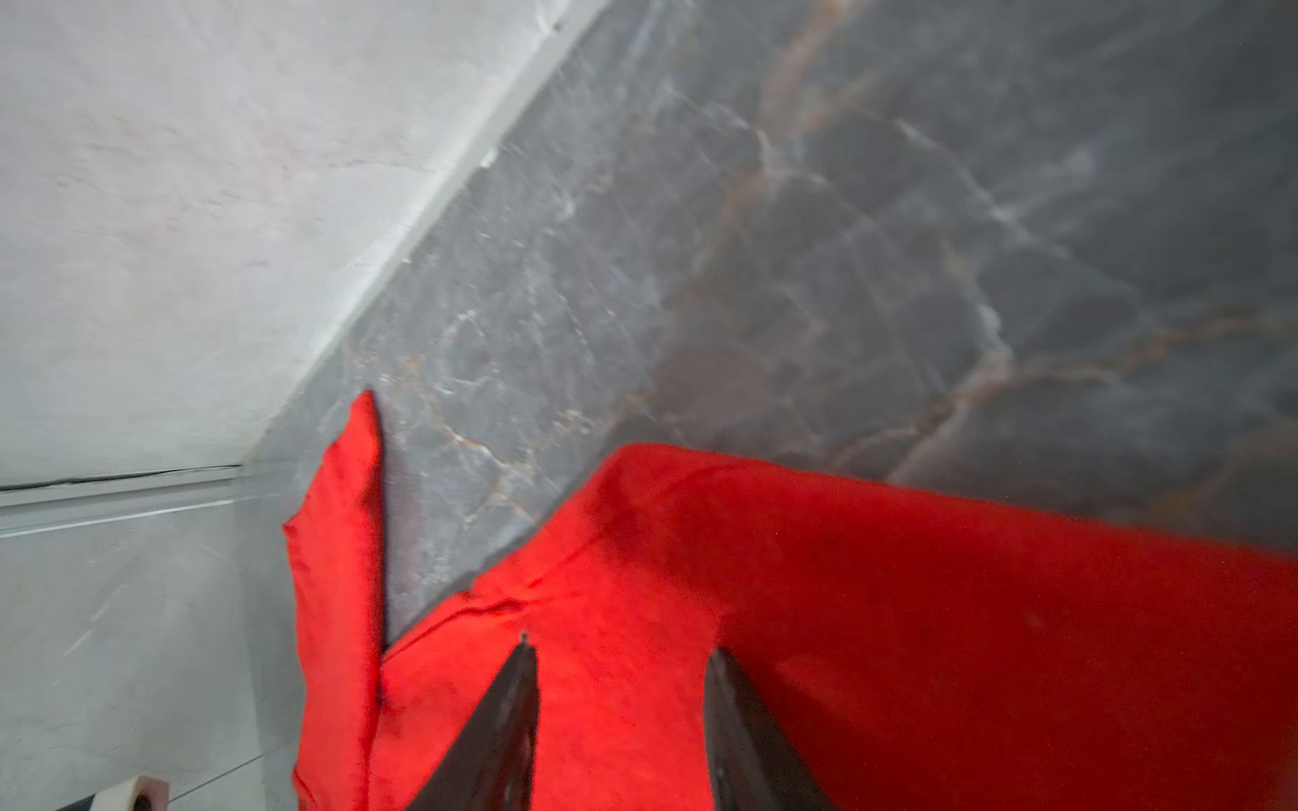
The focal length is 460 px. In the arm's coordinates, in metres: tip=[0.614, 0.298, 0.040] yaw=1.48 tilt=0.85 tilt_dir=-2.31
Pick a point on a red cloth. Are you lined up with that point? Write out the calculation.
Red cloth: pixel (980, 654)
Where the gripper would land if lowered straight down: (663, 636)
Offset right in the image ≈ 0.058 m
Offset up in the image ≈ 0.015 m, ignoring height (the point only appears below the landing spot because of the viewpoint)
Image right, in the arm's axes = (cos(yaw), sin(yaw)) = (cos(1.48), sin(1.48)) = (0.091, 0.996)
Image up, in the arm's axes = (-sin(yaw), cos(yaw)) = (-0.996, 0.091)
Move = offset right · image right + offset up · image up = 0.058 · (0.091, 0.996) + 0.015 · (-0.996, 0.091) = (-0.010, 0.059) m
Target = tip + move = (0.614, 0.298) + (-0.010, 0.059) = (0.604, 0.357) m
Length of the move = √((-0.010)² + 0.059²) = 0.060 m
Lined up (within 0.02 m)? 0.060 ≥ 0.02, so no
